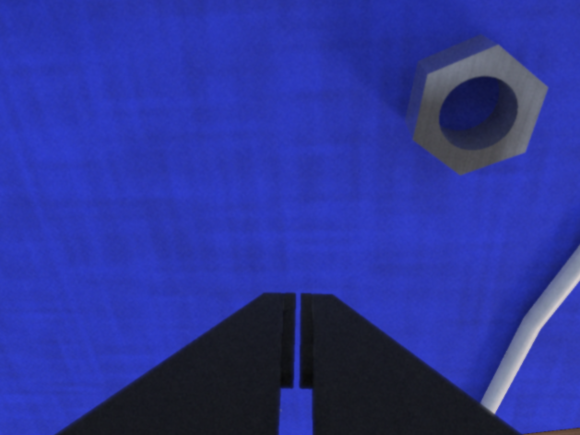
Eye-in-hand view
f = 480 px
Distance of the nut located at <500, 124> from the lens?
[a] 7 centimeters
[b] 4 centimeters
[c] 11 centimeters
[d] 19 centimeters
[c] 11 centimeters
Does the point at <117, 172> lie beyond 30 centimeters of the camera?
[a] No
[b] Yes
[a] No
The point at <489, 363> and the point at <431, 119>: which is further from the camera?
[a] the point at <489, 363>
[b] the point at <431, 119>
[a] the point at <489, 363>
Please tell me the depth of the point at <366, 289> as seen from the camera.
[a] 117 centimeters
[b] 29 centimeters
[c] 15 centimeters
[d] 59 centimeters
[c] 15 centimeters
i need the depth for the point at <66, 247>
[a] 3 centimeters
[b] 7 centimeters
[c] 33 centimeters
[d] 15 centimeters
[d] 15 centimeters
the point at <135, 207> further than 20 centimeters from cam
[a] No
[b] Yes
[a] No
